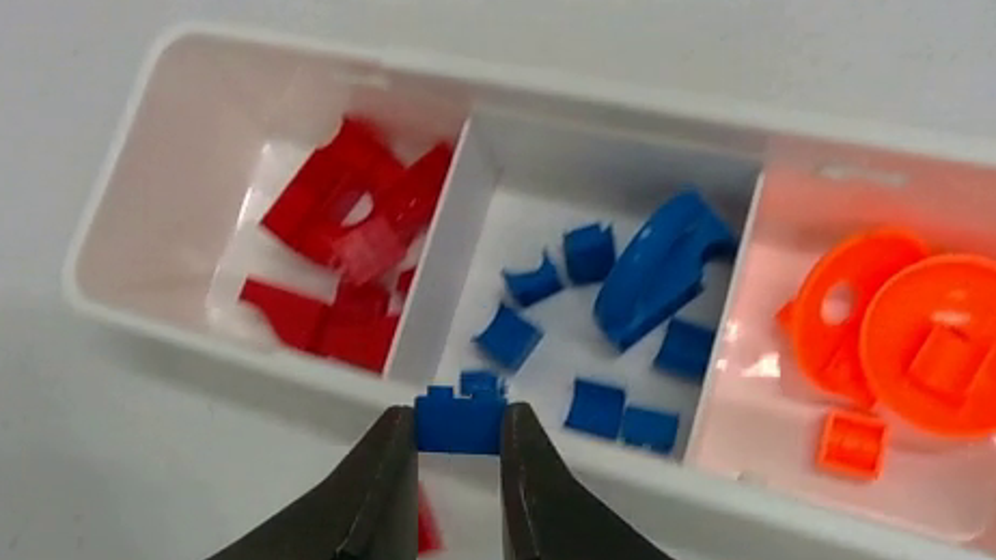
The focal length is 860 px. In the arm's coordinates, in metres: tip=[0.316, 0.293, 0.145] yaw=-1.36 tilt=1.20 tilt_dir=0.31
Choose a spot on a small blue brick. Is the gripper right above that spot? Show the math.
Small blue brick: pixel (589, 248)
Spot straight below the gripper: (461, 424)
Gap right in the picture ~ 0.010 m
Gap up in the picture ~ 0.067 m
Picture right, in the arm's axes = (cos(yaw), sin(yaw)) = (cos(-1.36), sin(-1.36)) = (0.209, -0.978)
Picture up, in the arm's axes = (-sin(yaw), cos(yaw)) = (0.978, 0.209)
Move = gap right * picture right + gap up * picture up = 0.010 * (0.209, -0.978) + 0.067 * (0.978, 0.209) = (0.068, 0.004) m
New position = tip + move = (0.316, 0.293) + (0.068, 0.004) = (0.384, 0.297) m
Distance to move = sqrt(0.068**2 + 0.004**2) = 0.068 m
Lined up (within 0.02 m)? 0.068 >= 0.02, so no
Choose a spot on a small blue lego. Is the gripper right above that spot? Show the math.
Small blue lego: pixel (596, 414)
Spot straight below the gripper: (461, 424)
Gap right in the picture ~ 0.007 m
Gap up in the picture ~ 0.022 m
Picture right, in the arm's axes = (cos(yaw), sin(yaw)) = (cos(-1.36), sin(-1.36)) = (0.209, -0.978)
Picture up, in the arm's axes = (-sin(yaw), cos(yaw)) = (0.978, 0.209)
Move = gap right * picture right + gap up * picture up = 0.007 * (0.209, -0.978) + 0.022 * (0.978, 0.209) = (0.023, -0.002) m
New position = tip + move = (0.316, 0.293) + (0.023, -0.002) = (0.339, 0.291) m
Distance to move = sqrt(0.023**2 + (-0.002)**2) = 0.023 m
Lined up (within 0.02 m)? 0.023 >= 0.02, so no
